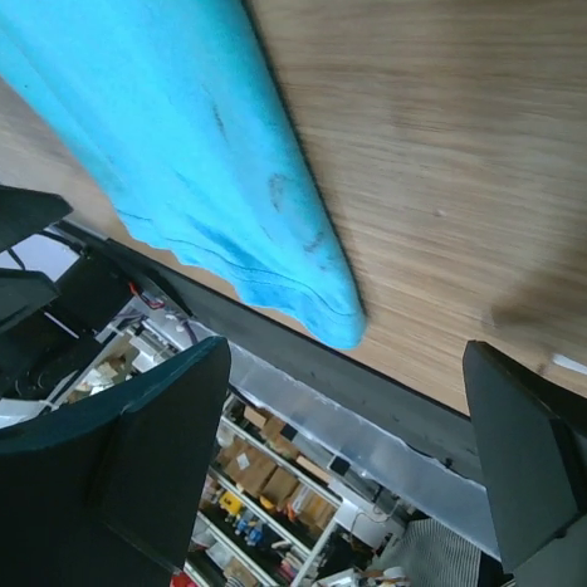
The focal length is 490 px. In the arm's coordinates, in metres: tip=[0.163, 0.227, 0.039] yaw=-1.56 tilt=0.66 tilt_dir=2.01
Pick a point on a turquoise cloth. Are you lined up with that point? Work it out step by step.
Turquoise cloth: pixel (145, 74)
Spot straight below the gripper: (396, 274)
Offset right in the image ≈ -0.083 m
Offset up in the image ≈ 0.044 m
Image right, in the arm's axes = (cos(yaw), sin(yaw)) = (cos(-1.56), sin(-1.56)) = (0.011, -1.000)
Image up, in the arm's axes = (-sin(yaw), cos(yaw)) = (1.000, 0.011)
Move = offset right × image right + offset up × image up = -0.083 × (0.011, -1.000) + 0.044 × (1.000, 0.011) = (0.043, 0.083) m
Goal = tip + move = (0.163, 0.227) + (0.043, 0.083) = (0.206, 0.310) m
Length of the move = √(0.043² + 0.083²) = 0.093 m
Lined up (within 0.02 m)? 0.093 ≥ 0.02, so no
